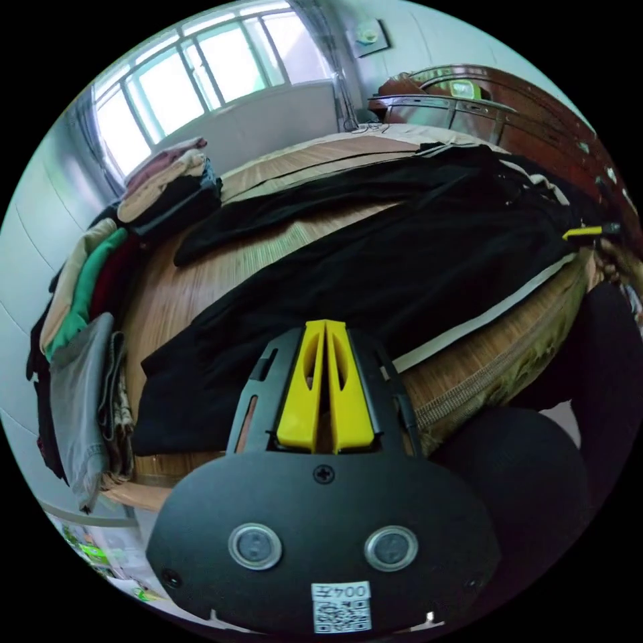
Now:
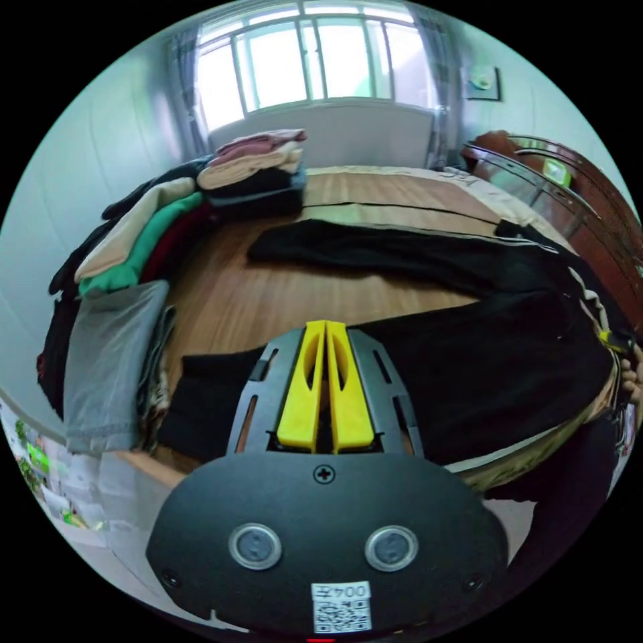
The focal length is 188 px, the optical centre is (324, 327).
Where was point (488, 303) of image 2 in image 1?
[420, 201]
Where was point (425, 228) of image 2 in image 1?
[339, 170]
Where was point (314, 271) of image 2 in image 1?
[235, 244]
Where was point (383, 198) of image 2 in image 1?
[296, 166]
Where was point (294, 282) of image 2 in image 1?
[219, 263]
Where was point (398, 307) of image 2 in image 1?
[321, 236]
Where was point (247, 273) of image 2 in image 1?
[177, 276]
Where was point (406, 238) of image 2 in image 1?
[319, 183]
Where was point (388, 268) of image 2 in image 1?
[306, 210]
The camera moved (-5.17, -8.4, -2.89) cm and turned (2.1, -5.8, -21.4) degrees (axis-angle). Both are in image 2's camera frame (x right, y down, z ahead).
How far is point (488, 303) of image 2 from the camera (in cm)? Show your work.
Match in image 1: (420, 201)
Lens distortion: too large to triangulate
Depth by eye: about 27.6 cm
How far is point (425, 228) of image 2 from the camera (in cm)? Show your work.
Match in image 1: (339, 170)
Lens distortion: too large to triangulate
Depth by eye: about 45.7 cm
